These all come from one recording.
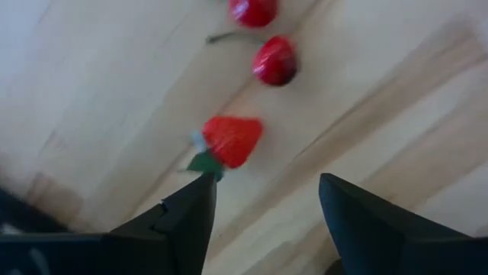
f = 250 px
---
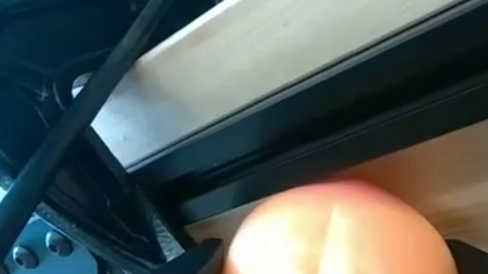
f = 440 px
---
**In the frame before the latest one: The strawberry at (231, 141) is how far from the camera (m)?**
0.129 m.

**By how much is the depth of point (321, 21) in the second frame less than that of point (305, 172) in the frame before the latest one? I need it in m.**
0.064 m.

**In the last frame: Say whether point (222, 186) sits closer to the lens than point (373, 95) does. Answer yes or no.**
No.

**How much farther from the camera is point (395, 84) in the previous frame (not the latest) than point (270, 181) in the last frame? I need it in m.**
0.026 m.

